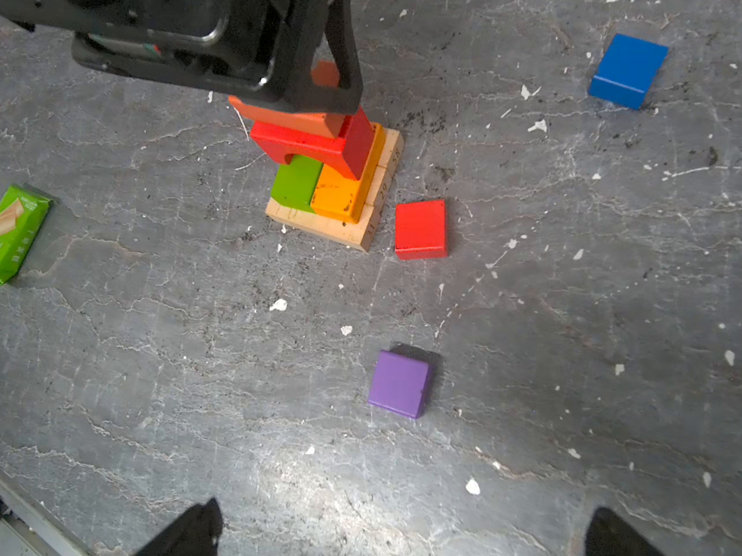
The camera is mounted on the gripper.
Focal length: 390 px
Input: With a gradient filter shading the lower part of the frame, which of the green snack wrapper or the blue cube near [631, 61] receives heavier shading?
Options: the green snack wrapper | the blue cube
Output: the green snack wrapper
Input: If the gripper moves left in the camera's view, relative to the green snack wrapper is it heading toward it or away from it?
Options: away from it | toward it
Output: toward it
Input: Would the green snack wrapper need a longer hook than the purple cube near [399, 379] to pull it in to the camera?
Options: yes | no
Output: yes
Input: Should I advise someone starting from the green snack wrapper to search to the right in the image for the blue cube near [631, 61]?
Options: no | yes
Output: yes
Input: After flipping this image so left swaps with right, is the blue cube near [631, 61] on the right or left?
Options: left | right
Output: left
